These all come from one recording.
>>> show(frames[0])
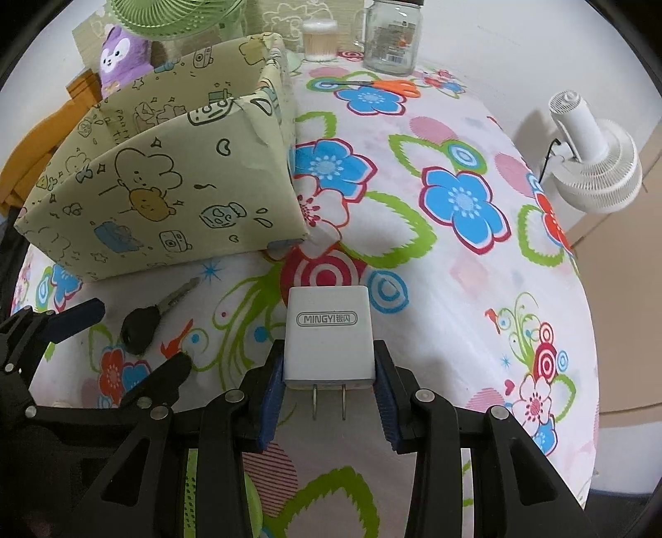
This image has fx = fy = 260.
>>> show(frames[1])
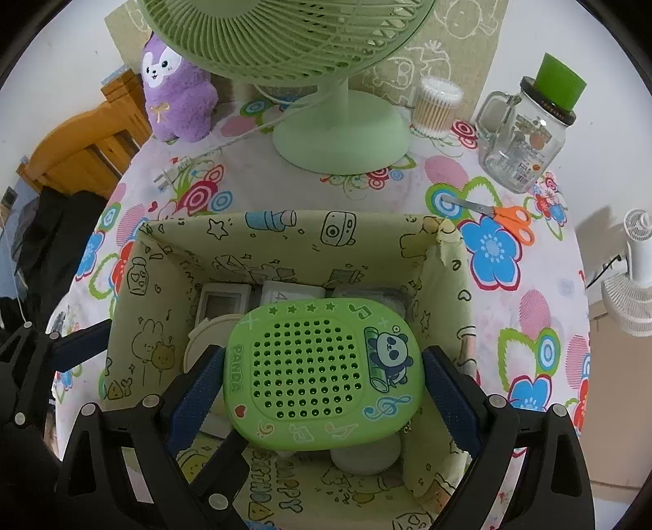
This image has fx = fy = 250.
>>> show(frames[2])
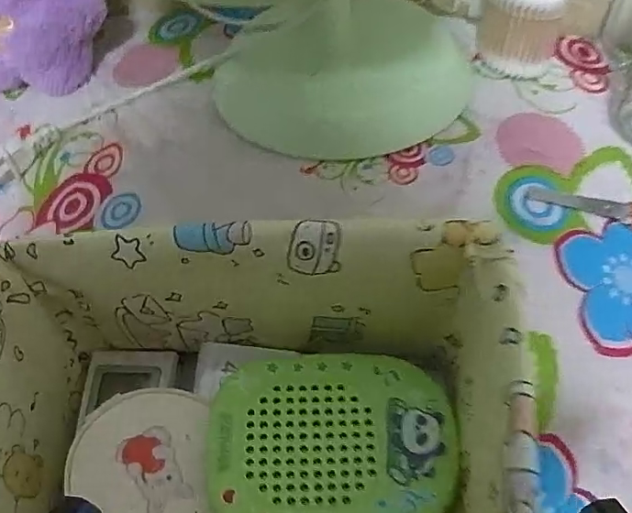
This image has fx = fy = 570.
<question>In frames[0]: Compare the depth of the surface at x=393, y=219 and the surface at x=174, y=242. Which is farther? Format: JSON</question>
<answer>{"answer": "surface at x=393, y=219"}</answer>
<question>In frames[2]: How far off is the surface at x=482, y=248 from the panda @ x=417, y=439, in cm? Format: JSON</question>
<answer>{"answer_cm": 7}</answer>
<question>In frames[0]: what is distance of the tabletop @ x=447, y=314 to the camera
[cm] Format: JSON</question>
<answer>{"answer_cm": 14}</answer>
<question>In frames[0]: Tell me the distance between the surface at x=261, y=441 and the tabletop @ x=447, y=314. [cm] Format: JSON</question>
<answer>{"answer_cm": 12}</answer>
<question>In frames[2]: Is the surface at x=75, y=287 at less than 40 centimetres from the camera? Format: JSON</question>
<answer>{"answer": true}</answer>
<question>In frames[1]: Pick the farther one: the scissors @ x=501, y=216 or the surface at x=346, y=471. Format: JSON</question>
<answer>{"answer": "scissors @ x=501, y=216"}</answer>
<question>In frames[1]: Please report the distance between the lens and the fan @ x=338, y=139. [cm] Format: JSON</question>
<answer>{"answer_cm": 25}</answer>
